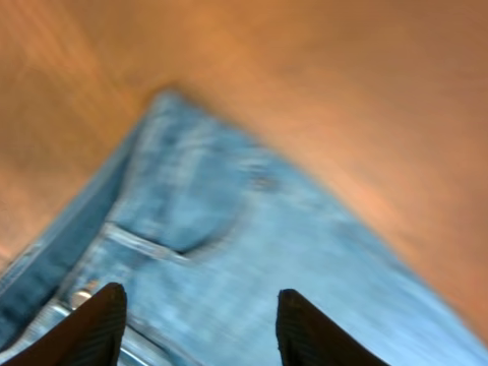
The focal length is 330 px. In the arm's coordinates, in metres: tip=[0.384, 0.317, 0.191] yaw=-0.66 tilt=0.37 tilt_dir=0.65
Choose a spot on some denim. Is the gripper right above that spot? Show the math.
Denim: pixel (198, 223)
Going straight down, the gripper lands at: (180, 199)
Offset right in the picture ≈ 0.017 m
Offset up in the picture ≈ -0.021 m
Picture right, in the arm's axes = (cos(yaw), sin(yaw)) = (cos(-0.66), sin(-0.66)) = (0.790, -0.613)
Picture up, in the arm's axes = (-sin(yaw), cos(yaw)) = (0.613, 0.790)
Move = offset right · picture right + offset up · picture up = 0.017 · (0.790, -0.613) + (-0.021) · (0.613, 0.790) = (0.001, -0.027) m
New position = tip + move = (0.384, 0.317) + (0.001, -0.027) = (0.385, 0.290) m
Distance to move = √(0.001² + (-0.027)²) = 0.027 m
Lined up (within 0.02 m)? 0.027 ≥ 0.02, so no
